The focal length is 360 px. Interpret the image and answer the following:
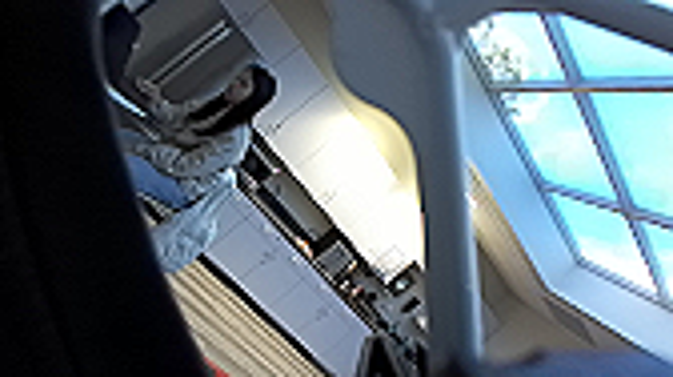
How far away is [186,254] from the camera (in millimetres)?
2056

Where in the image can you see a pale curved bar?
(442, 182)
